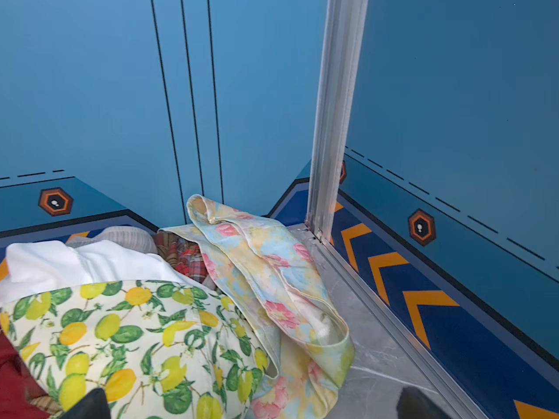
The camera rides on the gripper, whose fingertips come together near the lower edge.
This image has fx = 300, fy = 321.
| fingertip plane to the grey cloth at 135,238 (inches) | 10.9 |
| end effector tip to the lemon-print cloth at 158,341 distance (inches) | 6.5 |
| the plaid cloth at 179,251 forward distance from tips along the gripper's axis (inches) | 11.5 |
| the pastel floral cloth at 261,266 separation from fingertips (inches) | 11.4 |
